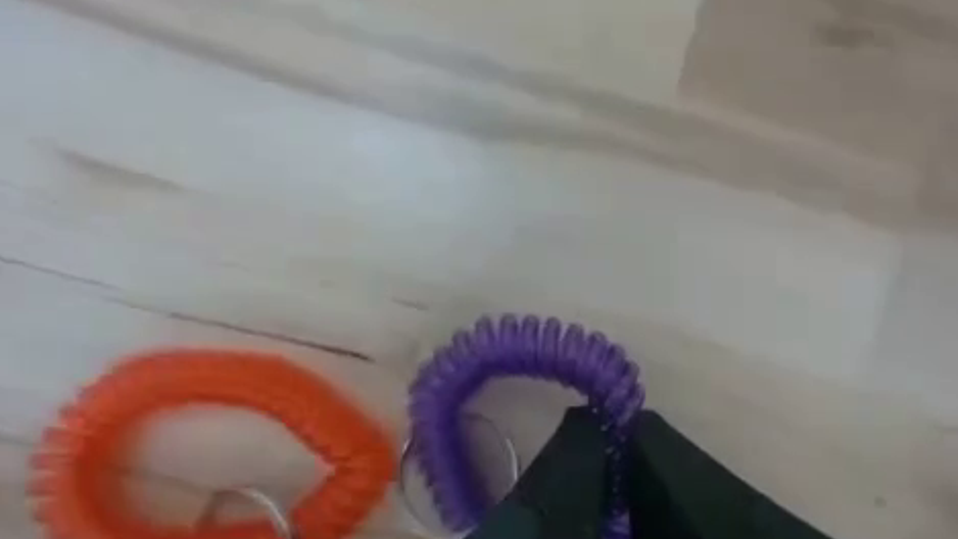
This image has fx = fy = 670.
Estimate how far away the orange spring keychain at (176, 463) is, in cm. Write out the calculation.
Physical size ≈ 6.3 cm
Edges: (34, 477), (390, 444)
Apparent size = √((390 - 34)² + (477 - 444)²) = 358 px
Distance = focal length · physical size / apparent size = 670 · 6.3 / 358 = 11.8 cm
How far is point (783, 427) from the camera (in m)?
0.127
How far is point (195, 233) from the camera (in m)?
0.120
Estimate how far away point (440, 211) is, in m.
0.123
